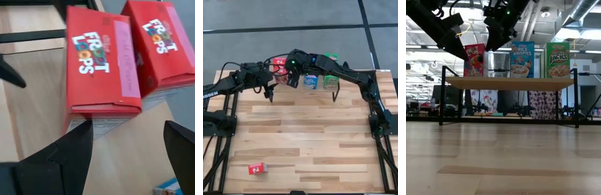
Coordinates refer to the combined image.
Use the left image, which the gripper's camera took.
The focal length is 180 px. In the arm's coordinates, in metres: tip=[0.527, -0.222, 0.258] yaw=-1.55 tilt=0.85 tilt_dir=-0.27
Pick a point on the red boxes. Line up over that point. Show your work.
Red boxes: at (100, 59)
Where the gripper would land: (93, 153)
Offset right in the picture ≈ -0.024 m, ignoring height (the point only appears right of the landing spot because of the viewpoint)
Offset up in the picture ≈ 0.035 m
Picture right, in the arm's axes = (cos(yaw), sin(yaw)) = (cos(-1.55), sin(-1.55)) = (0.021, -1.000)
Picture up, in the arm's axes = (-sin(yaw), cos(yaw)) = (1.000, 0.021)
Move = offset right × picture right + offset up × picture up = -0.024 × (0.021, -1.000) + 0.035 × (1.000, 0.021) = (0.034, 0.025) m
New position = tip + move = (0.527, -0.222) + (0.034, 0.025) = (0.561, -0.197) m
Distance to move = √(0.034² + 0.025²) = 0.042 m
Lined up before the move (within 0.02 m)? 0.042 ≥ 0.02, so no
